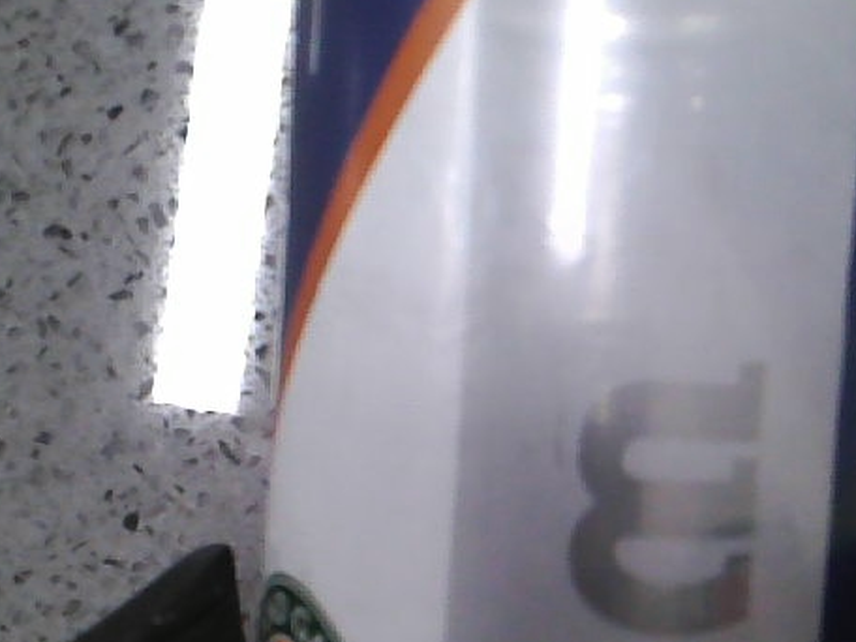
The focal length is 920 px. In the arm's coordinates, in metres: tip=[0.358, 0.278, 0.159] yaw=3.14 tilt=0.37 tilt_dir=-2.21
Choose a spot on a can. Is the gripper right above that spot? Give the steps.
Can: at (575, 483)
Going straight down, the gripper lands at: (558, 601)
Error right in the picture: about -0.007 m
Error up in the picture: about 0.022 m
Picture right, in the arm's axes = (cos(yaw), sin(yaw)) = (cos(3.14), sin(3.14)) = (-1.000, 0.002)
Picture up, in the arm's axes = (-sin(yaw), cos(yaw)) = (-0.002, -1.000)
Move = error right * picture right + error up * picture up = -0.007 * (-1.000, 0.002) + 0.022 * (-0.002, -1.000) = (0.007, -0.022) m
New position = tip + move = (0.358, 0.278) + (0.007, -0.022) = (0.365, 0.256) m
Distance to move = sqrt(0.007^2 + (-0.022)^2) = 0.023 m
Lined up (within 0.02 m)? 0.023 >= 0.02, so no
